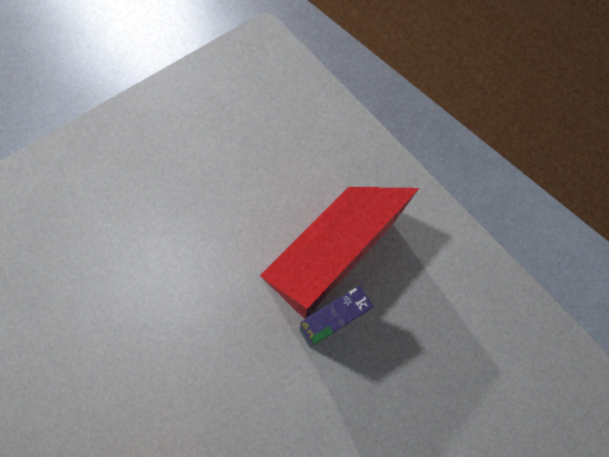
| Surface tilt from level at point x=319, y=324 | 0 degrees |
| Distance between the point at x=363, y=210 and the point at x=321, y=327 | 0.12 meters |
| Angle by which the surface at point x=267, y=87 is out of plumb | 90 degrees |
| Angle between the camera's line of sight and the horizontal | 71 degrees |
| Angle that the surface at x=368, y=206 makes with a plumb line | 35 degrees |
